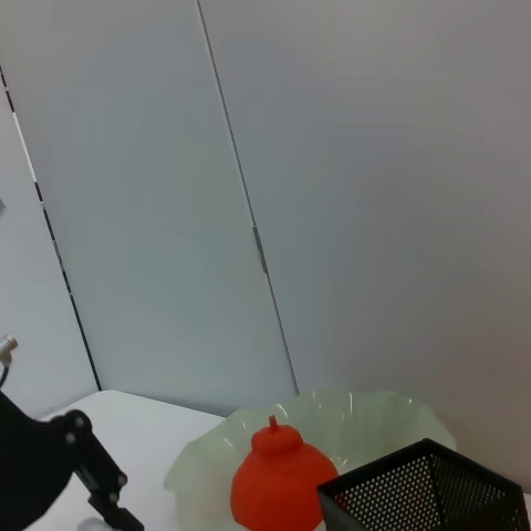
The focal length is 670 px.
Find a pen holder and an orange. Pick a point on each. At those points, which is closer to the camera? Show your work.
Pen holder: at (429, 497), depth ≈ 36.2 cm
Orange: at (277, 482), depth ≈ 48.0 cm
Depths: 36.2 < 48.0
Closer: pen holder
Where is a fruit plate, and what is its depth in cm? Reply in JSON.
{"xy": [368, 426], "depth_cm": 57.0}
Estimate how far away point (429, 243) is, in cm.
50.0
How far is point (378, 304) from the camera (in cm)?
55.5
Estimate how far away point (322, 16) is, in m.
0.515
